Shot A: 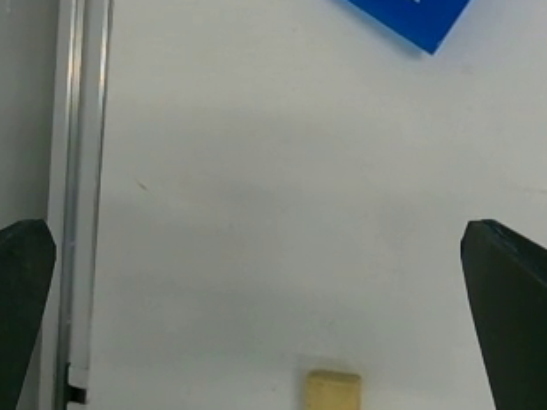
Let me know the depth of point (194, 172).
Its depth is about 12.1 inches.
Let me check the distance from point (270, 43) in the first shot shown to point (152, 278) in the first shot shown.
Looks like 4.7 inches.
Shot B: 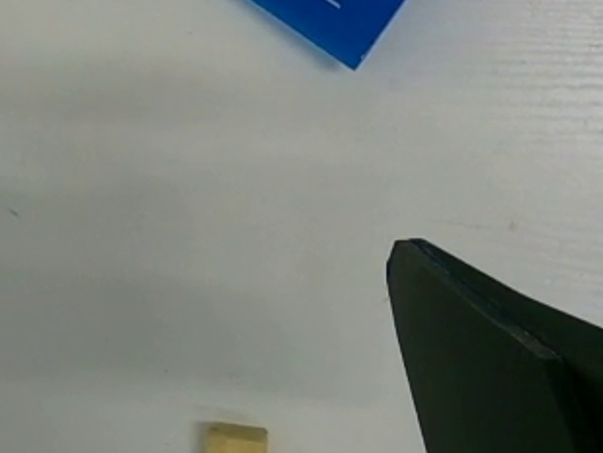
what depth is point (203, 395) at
I'd estimate 11.3 inches.
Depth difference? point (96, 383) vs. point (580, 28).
Roughly 1.7 inches.
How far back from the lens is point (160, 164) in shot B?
Looks like 10.8 inches.
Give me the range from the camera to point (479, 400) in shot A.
Somewhere near 10.9 inches.
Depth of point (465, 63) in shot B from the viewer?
That's 10.1 inches.
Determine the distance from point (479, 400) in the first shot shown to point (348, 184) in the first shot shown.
Roughly 3.9 inches in a straight line.
